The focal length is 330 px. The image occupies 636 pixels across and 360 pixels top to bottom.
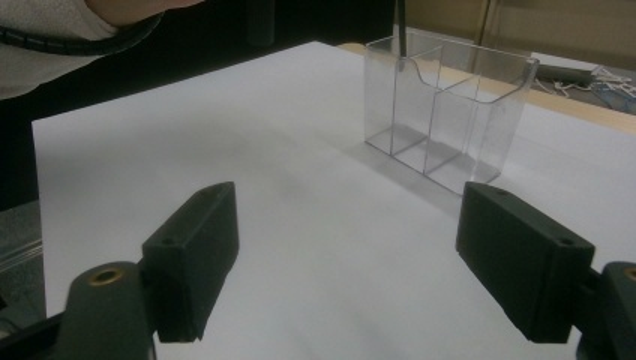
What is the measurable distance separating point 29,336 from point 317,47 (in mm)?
642

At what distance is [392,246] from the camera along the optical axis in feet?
0.788

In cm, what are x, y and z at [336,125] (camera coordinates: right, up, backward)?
(2.3, 6.4, -38.7)

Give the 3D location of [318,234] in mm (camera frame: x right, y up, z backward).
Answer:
(1, -43, -254)

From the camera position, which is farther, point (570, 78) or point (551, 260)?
point (570, 78)

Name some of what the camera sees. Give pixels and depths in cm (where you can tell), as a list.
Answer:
- organizer (450, 96): 24.0 cm
- pen (401, 29)

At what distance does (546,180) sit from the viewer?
28.5 cm

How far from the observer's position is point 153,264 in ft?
0.212

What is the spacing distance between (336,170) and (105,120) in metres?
0.339

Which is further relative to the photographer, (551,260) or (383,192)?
(383,192)

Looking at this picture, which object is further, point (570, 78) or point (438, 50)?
point (570, 78)

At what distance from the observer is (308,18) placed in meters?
1.044

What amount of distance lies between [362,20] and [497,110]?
1123 millimetres

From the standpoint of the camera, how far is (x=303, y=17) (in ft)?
3.384

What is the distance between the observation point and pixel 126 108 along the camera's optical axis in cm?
46.9

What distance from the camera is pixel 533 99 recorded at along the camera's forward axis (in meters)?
0.444

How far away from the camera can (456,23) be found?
154.8 centimetres

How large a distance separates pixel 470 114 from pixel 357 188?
0.110m
